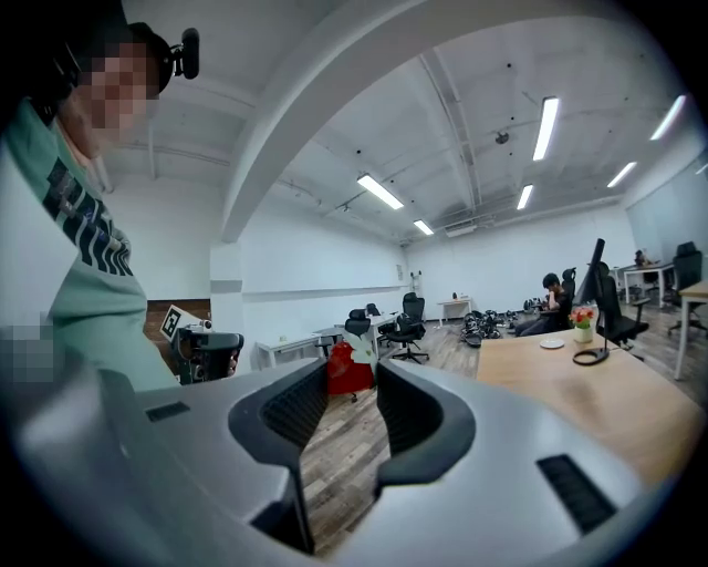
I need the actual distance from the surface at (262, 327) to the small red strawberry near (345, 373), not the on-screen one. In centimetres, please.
Around 268.3 centimetres
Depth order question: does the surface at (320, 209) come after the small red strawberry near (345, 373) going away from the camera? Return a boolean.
True
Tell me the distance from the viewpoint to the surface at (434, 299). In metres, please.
Around 5.608 metres
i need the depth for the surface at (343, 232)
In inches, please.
Around 152.8 inches
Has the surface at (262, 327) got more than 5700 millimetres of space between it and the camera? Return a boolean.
False
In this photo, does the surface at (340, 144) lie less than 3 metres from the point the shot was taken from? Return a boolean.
True
